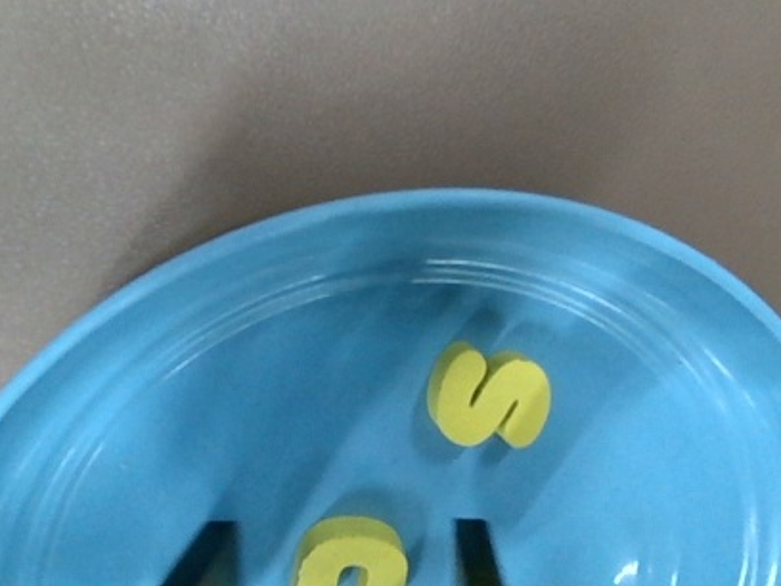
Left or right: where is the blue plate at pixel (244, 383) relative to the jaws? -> Should be left.
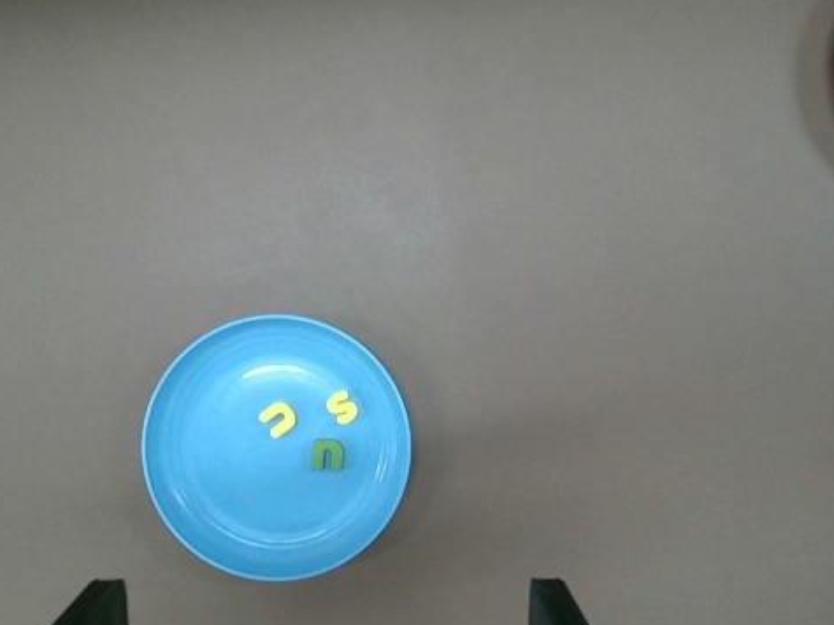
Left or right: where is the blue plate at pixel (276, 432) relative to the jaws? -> Should be left.
